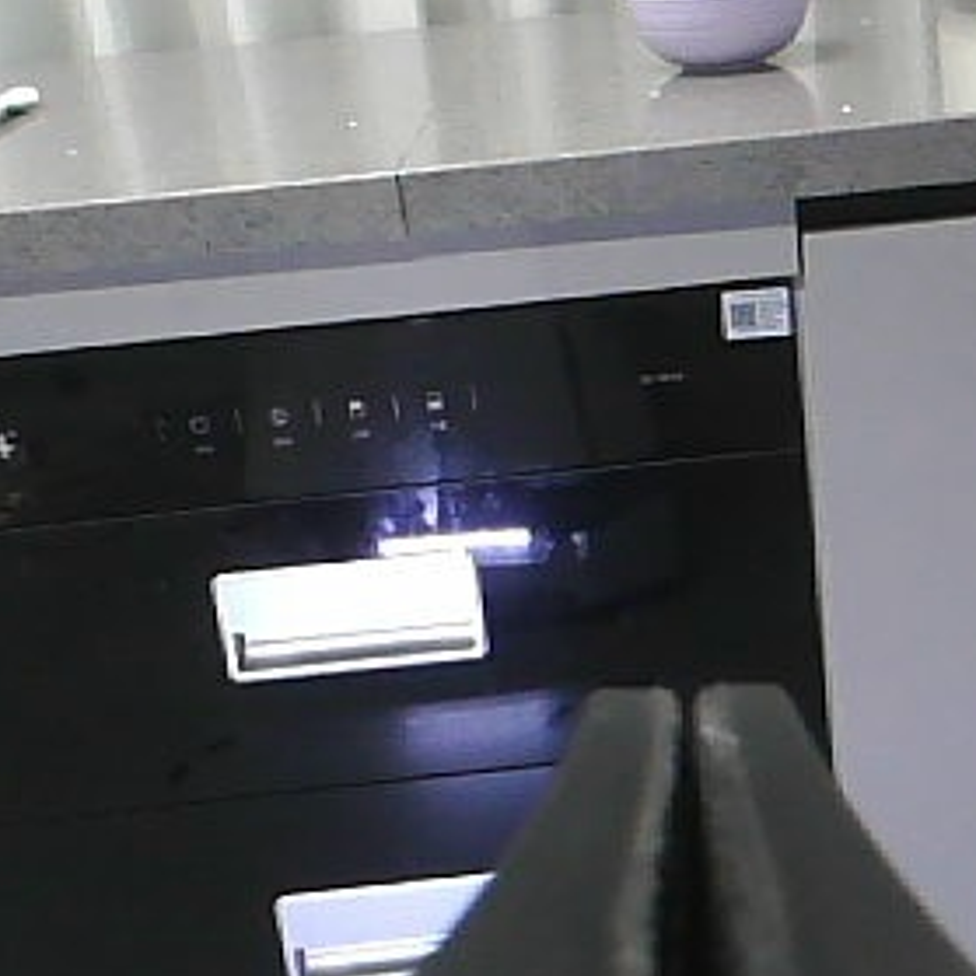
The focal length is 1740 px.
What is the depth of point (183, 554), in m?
1.092
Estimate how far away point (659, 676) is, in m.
1.134
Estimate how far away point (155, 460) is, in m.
1.070
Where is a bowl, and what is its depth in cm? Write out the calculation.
Pixel: (704, 19)
Opposite edges: (636, 23), (803, 15)
Span in pixels = sqrt((803 - 636)^2 + (23 - 15)^2) = 167 px
True span ≈ 11.5 cm
Depth = focal length * true span / span in pixels = 1740 * 11.5 / 167 = 119.8 cm
